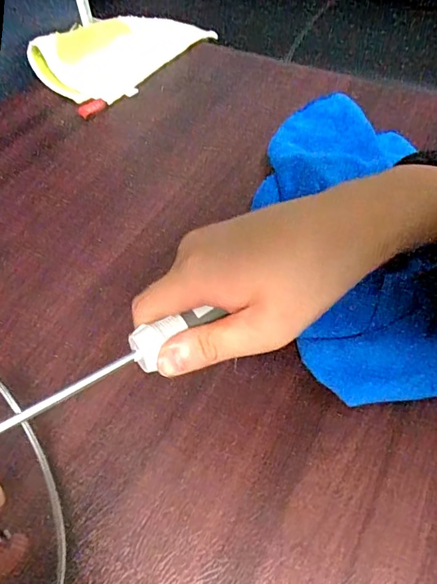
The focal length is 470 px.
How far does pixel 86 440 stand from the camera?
0.984 feet

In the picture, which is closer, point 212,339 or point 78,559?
point 212,339

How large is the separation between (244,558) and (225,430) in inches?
2.85

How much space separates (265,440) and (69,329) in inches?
6.58

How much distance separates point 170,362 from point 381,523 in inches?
6.18

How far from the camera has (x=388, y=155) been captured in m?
0.419

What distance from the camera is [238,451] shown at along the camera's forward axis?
29.1cm

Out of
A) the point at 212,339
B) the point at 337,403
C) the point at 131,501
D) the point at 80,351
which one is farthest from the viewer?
the point at 80,351

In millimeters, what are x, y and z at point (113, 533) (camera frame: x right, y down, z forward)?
(-60, 137, 266)

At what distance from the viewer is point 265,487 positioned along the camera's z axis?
27.8cm

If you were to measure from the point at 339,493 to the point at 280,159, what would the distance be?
28.1 cm

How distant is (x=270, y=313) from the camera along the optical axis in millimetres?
213

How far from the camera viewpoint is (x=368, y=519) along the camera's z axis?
0.867 ft

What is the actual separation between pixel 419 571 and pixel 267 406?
119 mm

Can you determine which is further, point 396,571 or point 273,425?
point 273,425

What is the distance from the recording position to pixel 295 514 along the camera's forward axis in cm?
26.9

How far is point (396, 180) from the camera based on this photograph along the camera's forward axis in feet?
0.855

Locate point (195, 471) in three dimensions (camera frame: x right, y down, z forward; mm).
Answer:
(-14, 110, 285)

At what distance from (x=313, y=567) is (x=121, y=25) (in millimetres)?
693

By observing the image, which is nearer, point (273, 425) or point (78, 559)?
point (78, 559)

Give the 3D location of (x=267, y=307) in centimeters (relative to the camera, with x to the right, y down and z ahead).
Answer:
(2.3, 0.7, 21.3)

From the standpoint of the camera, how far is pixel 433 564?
25.1cm

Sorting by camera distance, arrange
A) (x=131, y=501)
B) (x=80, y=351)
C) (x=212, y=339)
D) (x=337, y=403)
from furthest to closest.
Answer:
(x=80, y=351), (x=337, y=403), (x=131, y=501), (x=212, y=339)
